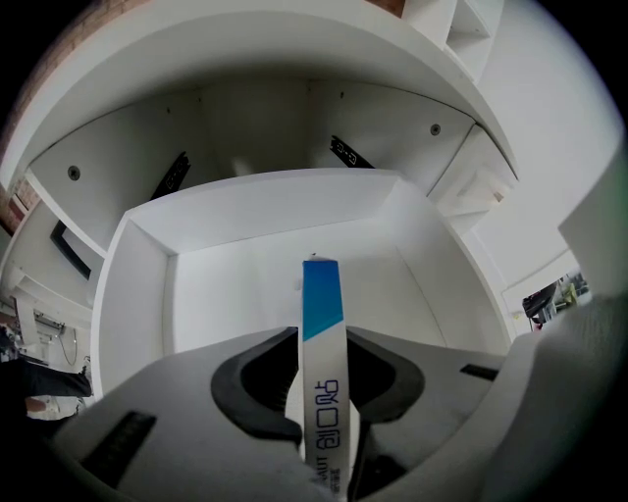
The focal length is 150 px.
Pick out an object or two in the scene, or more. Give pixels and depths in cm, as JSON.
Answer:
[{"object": "open white drawer", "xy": [235, 278], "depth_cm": 15.2}]

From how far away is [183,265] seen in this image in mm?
149

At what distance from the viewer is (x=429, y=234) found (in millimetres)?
148

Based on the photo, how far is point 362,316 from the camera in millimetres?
152

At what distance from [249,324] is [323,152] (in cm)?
43.6

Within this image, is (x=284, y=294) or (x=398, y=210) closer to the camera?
(x=284, y=294)

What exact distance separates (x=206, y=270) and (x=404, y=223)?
0.258 meters

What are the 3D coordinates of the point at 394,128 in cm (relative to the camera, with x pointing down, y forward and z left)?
(-18.1, 16.6, -11.9)

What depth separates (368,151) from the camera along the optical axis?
0.770ft

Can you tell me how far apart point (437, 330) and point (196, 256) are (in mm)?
325

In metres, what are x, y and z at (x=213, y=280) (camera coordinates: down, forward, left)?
(0.035, 0.147, 0.115)

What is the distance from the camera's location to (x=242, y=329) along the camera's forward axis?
0.130 m

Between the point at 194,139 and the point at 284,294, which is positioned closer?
the point at 284,294

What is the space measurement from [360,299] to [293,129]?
426 mm

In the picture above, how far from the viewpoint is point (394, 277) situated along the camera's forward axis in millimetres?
177

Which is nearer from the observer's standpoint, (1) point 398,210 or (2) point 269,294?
(2) point 269,294

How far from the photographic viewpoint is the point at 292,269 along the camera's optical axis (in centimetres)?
16.7

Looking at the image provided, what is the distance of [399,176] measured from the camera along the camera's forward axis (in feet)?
0.551
